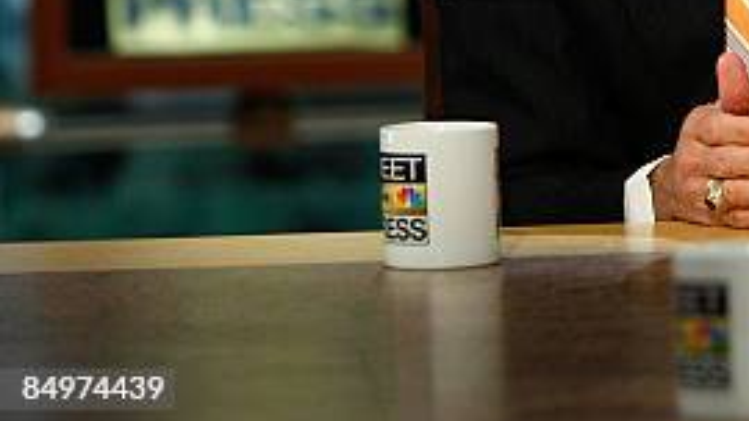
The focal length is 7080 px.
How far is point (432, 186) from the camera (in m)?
4.78
